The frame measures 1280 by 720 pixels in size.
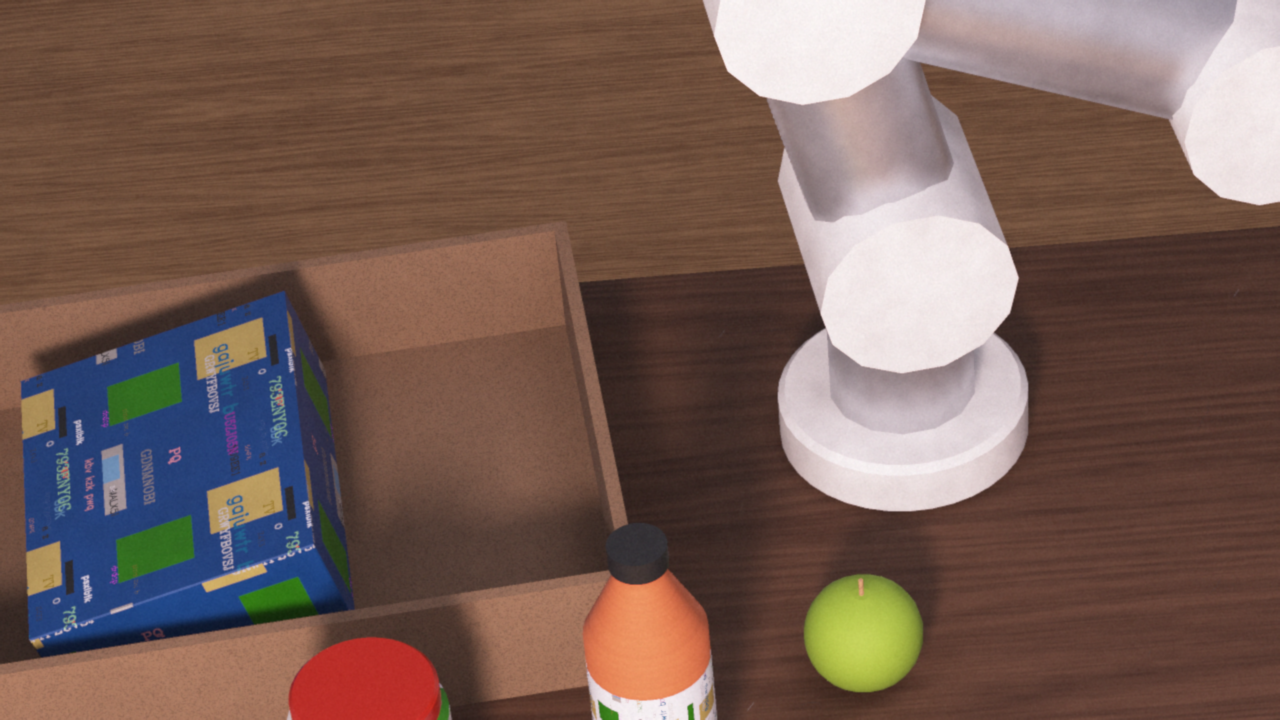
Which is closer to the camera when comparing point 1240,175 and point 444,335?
point 1240,175

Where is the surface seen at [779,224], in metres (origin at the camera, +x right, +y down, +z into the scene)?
(0.132, -0.128, 3.664)

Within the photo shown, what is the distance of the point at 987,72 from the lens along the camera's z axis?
6.637ft

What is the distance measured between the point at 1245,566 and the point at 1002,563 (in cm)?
13.1

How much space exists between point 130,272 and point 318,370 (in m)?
1.512

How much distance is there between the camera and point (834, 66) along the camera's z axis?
1.959m

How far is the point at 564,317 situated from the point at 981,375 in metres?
0.261

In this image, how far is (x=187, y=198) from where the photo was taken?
12.342 ft

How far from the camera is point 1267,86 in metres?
2.043

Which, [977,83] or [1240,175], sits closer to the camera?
[1240,175]

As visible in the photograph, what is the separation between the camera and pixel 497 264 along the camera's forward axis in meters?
2.259

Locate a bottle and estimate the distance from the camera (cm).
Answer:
[647, 637], 189.1 cm

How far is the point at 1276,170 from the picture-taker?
208.1cm

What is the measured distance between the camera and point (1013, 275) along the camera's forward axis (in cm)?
207.0

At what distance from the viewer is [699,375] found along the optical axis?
225.8 centimetres

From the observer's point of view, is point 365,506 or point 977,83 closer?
point 365,506

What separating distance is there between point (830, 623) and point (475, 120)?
185.0 centimetres

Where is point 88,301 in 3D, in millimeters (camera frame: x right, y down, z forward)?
(-317, -34, 2234)
